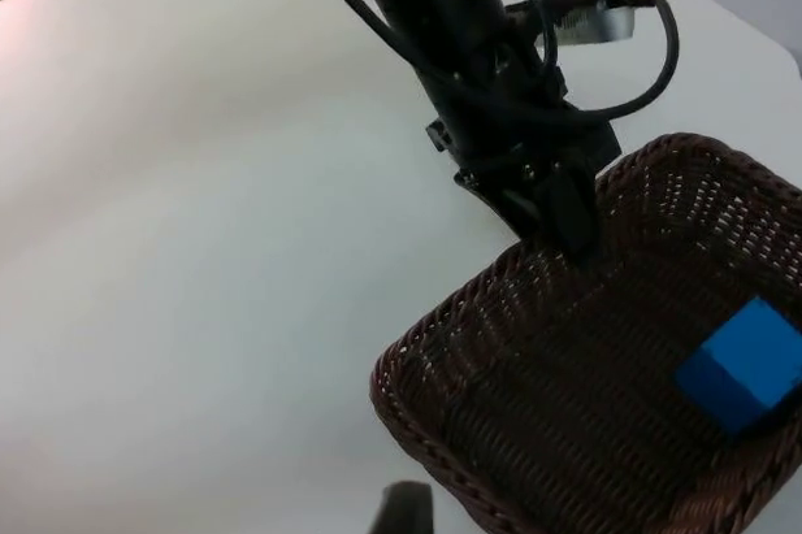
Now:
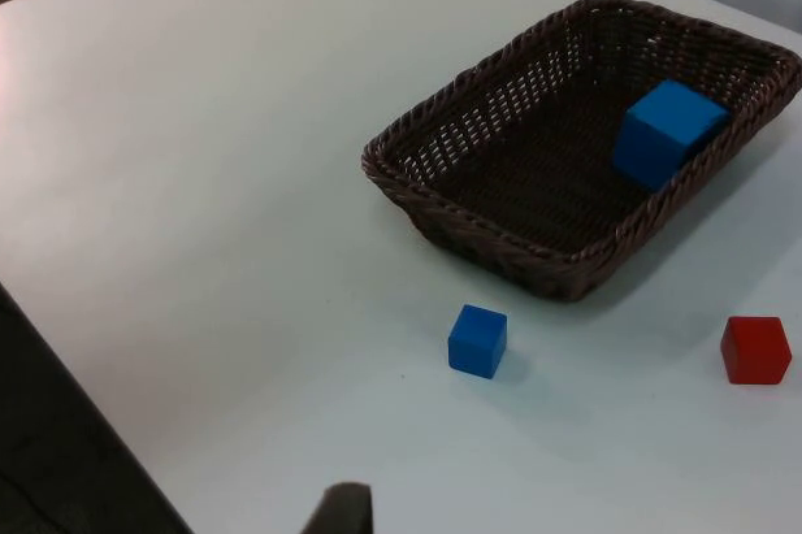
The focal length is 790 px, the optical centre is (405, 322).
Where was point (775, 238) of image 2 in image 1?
out of view
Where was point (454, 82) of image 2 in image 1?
[493, 268]
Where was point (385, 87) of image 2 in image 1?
[411, 198]
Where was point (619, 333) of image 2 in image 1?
out of view
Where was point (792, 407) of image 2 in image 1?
out of view
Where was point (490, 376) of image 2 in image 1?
out of view
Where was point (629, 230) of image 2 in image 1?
out of view
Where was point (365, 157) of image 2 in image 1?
[375, 380]
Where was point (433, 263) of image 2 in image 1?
[446, 492]
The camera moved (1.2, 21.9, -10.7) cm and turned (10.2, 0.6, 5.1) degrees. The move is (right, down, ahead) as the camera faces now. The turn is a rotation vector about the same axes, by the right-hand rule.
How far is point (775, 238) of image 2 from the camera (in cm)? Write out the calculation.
Same point in image 1: out of view, so can't triangulate
Depth ≈ 54.7 cm
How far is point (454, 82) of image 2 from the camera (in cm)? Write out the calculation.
Same point in image 1: (493, 268)
Lens distortion: small
Corrected for the turn = (493, 268) rotated by (-10.2, -0.6, -5.1) degrees = (486, 402)
Shift in y = 402 − 82 = 320 px
Pixels from centre = 402 − 322 = 80 px
Depth = (focal length × move down − pixels from centre × move ahead) / shift = (790 × 21.9 − 80 × (-10.7)) / 320 = (17301 − (-856)) / 320 = 18157 / 320 = 56.7 cm
